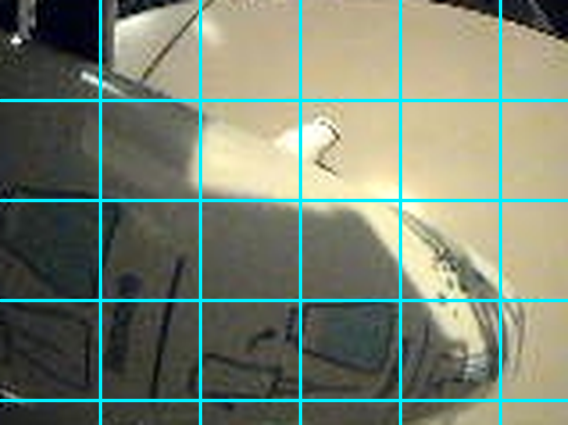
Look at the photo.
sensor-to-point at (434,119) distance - 298 millimetres
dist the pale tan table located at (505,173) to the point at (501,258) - 111 millimetres
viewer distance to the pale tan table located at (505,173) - 244 millimetres
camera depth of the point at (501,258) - 212 millimetres
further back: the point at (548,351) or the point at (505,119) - The point at (505,119)
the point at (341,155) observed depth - 314 millimetres
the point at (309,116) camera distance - 348 millimetres
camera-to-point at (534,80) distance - 280 millimetres
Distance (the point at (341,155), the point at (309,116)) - 77 millimetres
